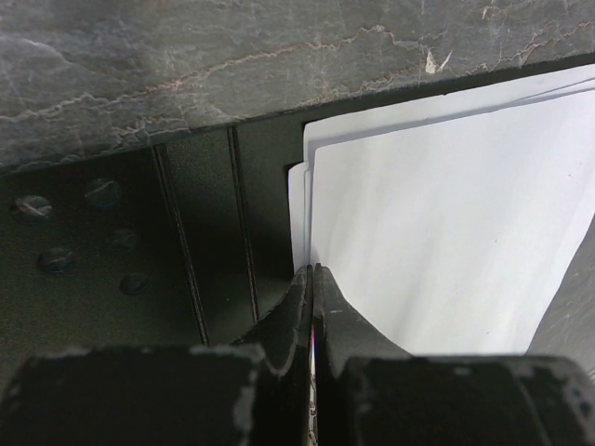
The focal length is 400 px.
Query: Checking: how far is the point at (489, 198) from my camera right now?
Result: That's 188 millimetres.
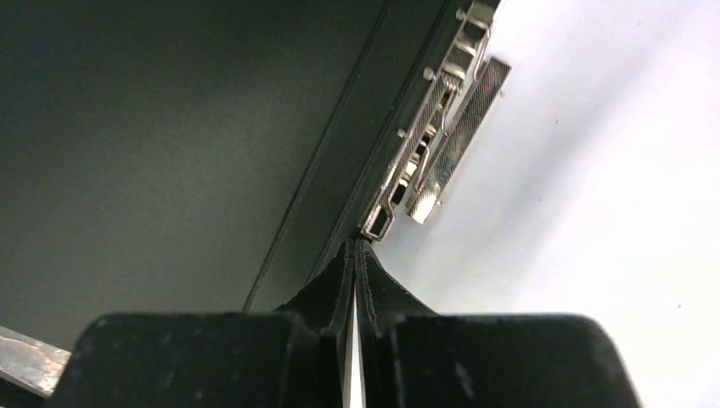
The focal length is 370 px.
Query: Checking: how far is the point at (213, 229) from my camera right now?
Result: That's 153 millimetres.
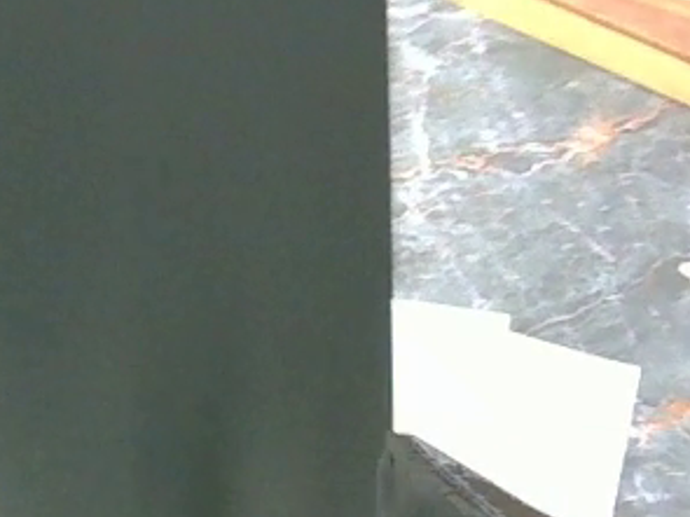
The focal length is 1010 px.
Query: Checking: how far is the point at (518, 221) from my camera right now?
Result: That's 372 millimetres.
